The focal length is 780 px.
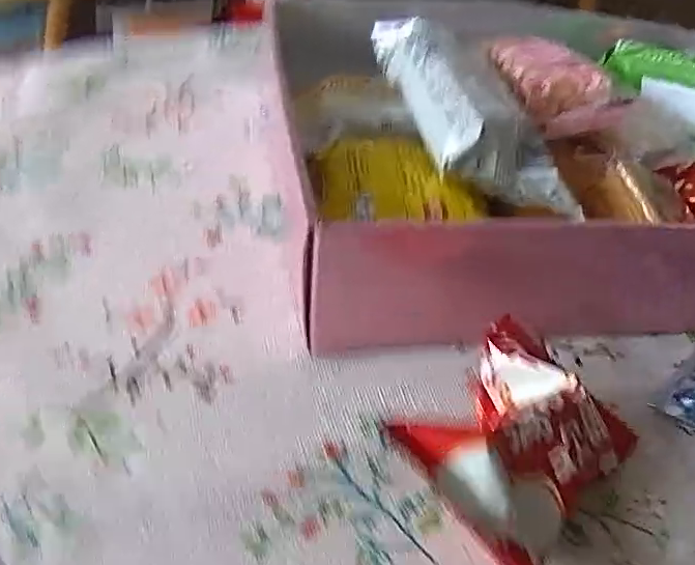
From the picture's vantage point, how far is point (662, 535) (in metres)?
0.177

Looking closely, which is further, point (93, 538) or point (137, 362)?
point (137, 362)

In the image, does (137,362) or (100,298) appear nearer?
(137,362)

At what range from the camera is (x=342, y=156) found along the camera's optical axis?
0.904 feet

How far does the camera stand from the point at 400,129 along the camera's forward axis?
0.295 meters

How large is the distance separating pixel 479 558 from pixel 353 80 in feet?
0.743

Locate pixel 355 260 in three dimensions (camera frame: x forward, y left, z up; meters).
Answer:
(0.201, -0.002, 0.006)

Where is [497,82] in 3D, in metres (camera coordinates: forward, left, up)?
(0.270, -0.051, 0.073)

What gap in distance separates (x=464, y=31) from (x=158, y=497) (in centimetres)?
27.5

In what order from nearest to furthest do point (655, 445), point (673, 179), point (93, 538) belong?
point (93, 538) → point (655, 445) → point (673, 179)

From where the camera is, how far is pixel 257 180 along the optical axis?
299 mm

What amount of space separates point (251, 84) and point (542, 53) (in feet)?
0.461

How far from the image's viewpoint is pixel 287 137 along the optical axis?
23.7 centimetres

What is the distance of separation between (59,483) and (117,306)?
68mm

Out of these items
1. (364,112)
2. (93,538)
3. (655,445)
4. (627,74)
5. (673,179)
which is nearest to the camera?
(93,538)

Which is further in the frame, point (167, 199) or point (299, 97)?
point (299, 97)

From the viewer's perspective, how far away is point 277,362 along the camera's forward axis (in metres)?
0.222

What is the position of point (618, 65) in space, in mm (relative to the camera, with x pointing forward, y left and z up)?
(344, -123, 108)

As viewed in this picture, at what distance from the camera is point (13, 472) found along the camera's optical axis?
190 millimetres

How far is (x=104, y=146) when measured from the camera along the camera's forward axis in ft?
1.045

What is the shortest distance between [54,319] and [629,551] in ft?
0.602

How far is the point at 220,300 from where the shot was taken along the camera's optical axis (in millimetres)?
243
